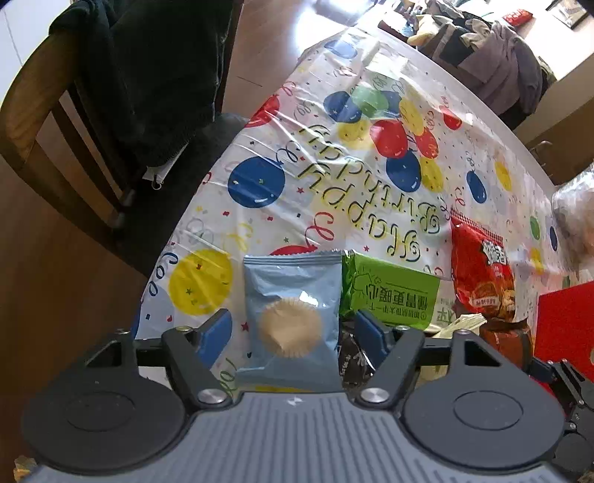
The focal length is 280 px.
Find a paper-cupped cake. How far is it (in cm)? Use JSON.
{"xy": [291, 316], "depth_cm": 15.2}
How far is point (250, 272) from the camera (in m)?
0.169
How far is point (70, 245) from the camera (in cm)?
79.7
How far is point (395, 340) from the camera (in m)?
0.097
